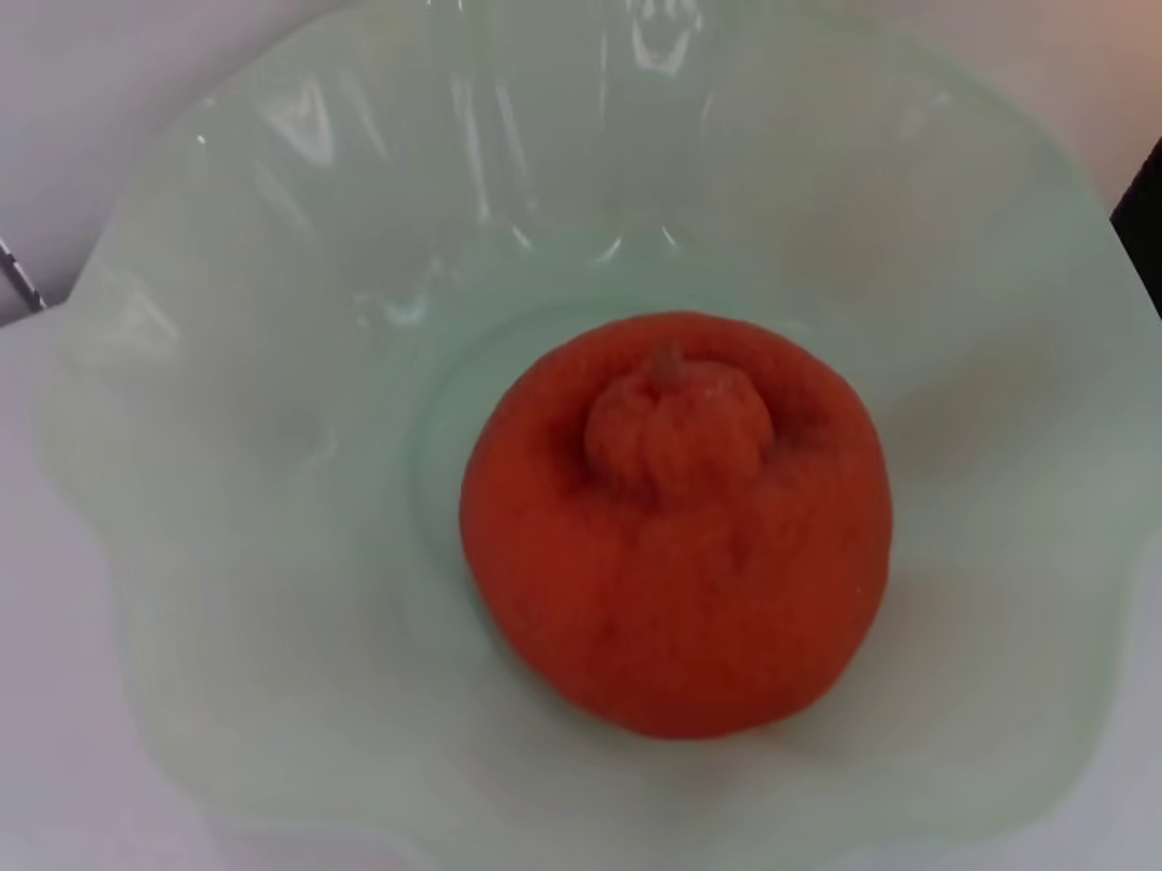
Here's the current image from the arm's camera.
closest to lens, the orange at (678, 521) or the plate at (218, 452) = the orange
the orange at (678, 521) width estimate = 8.2 centimeters
